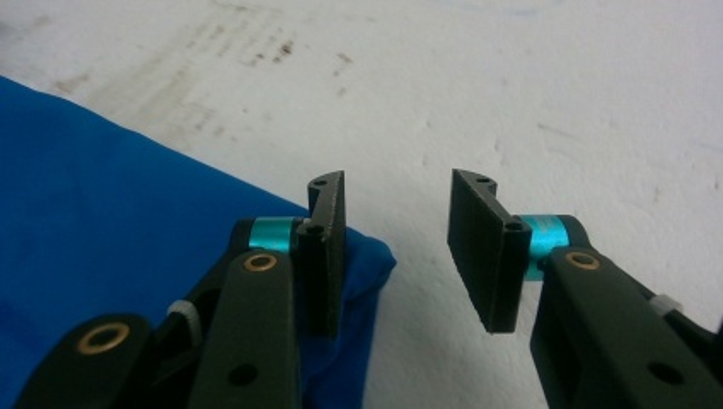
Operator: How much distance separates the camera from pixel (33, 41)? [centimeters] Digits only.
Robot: 21.6
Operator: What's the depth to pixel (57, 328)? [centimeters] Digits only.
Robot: 11.4
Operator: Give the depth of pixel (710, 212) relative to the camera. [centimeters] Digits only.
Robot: 12.0
